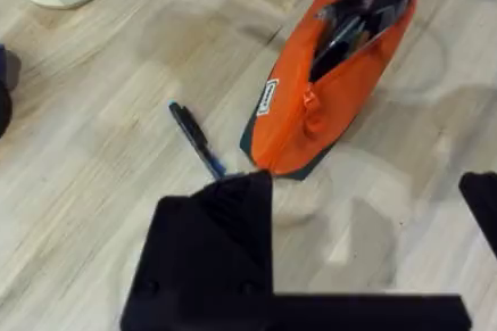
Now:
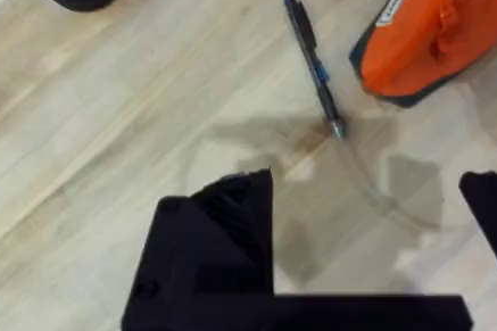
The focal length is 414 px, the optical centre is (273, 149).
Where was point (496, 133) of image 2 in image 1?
[383, 185]
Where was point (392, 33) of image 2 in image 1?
[271, 120]
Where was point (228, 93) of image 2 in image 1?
[130, 205]
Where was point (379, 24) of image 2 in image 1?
[258, 114]
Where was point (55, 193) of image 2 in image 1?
out of view
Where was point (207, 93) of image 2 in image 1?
[109, 209]
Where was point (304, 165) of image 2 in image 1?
hidden
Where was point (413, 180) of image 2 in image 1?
[324, 245]
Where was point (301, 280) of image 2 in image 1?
out of view
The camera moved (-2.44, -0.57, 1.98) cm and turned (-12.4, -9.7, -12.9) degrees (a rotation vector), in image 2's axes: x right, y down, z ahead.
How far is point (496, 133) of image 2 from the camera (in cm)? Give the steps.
In image 1: (383, 185)
Lens distortion: small
With the camera's turn undone = (383, 185) rotated by (12.4, 9.7, 12.9) degrees = (460, 128)
Parallax in x = 460 - 496 = -36 px
Pixels from centre = 460 - 273 = 187 px
Depth = (focal length * move right - pixels from centre * move ahead) / parallax = (414 * (-2.44) - 187 * 1.98) / (-36) = (-1010.16 - 370.26) / (-36) = -1380.42 / (-36) = 38.3 cm
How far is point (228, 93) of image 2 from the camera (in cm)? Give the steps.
In image 1: (130, 205)
Lens distortion: small
With the camera's turn undone = (130, 205) rotated by (12.4, 9.7, 12.9) degrees = (206, 91)
Parallax in x = 206 - 228 = -22 px
Pixels from centre = 206 - 273 = -67 px
Depth = (focal length * move right - pixels from centre * move ahead) / parallax = (414 * (-2.44) - (-67) * 1.98) / (-22) = (-1010.16 - (-132.66)) / (-22) = -877.5 / (-22) = 39.9 cm
